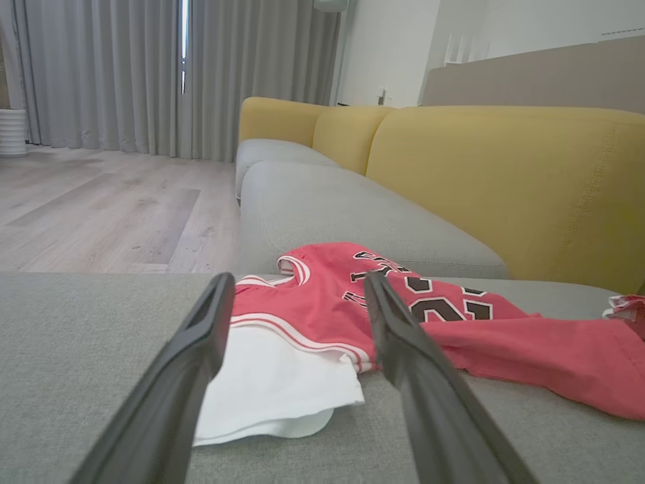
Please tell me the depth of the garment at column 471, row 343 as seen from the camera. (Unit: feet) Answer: 0.9 feet.
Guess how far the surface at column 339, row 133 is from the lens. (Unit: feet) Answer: 6.8 feet.
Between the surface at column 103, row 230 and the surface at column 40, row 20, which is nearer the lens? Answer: The surface at column 103, row 230.
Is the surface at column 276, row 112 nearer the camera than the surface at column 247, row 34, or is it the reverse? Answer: The surface at column 276, row 112.
